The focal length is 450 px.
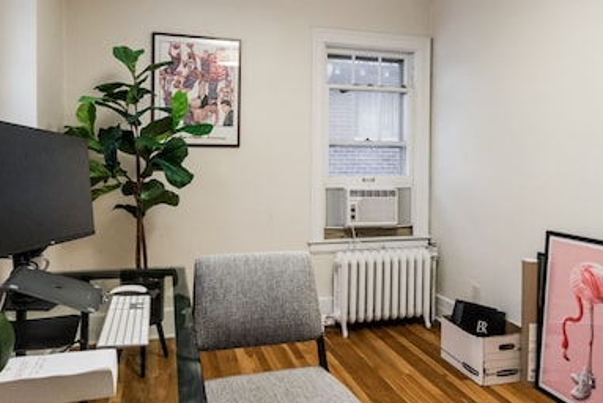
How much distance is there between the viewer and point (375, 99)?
3.68 m

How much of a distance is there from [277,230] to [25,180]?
221 cm

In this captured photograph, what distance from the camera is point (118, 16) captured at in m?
3.02

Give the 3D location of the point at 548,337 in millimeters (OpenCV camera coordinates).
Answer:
(1360, 744, 2487)

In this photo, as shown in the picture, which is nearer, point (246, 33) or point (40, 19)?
point (40, 19)

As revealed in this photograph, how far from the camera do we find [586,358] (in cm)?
227

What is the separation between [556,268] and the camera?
2464 mm

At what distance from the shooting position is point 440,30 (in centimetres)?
356

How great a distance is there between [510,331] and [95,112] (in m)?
2.88

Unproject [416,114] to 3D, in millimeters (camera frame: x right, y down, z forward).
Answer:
(952, -726, 3676)

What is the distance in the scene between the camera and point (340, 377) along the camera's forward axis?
2.68 meters

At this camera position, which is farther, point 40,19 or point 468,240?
point 468,240

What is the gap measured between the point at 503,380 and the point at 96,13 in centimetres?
345

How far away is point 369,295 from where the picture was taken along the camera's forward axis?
11.2 feet

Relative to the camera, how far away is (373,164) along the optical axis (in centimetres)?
370

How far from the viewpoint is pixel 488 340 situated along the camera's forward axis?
2596 millimetres

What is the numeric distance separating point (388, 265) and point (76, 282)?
238 centimetres

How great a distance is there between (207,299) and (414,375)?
166 cm

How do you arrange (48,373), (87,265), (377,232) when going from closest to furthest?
1. (48,373)
2. (87,265)
3. (377,232)

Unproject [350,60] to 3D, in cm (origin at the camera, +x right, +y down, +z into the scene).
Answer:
(40, -115, 361)

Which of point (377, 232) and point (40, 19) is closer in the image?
point (40, 19)

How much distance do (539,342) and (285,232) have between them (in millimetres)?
1808

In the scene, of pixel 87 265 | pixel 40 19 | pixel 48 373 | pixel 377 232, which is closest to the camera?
pixel 48 373
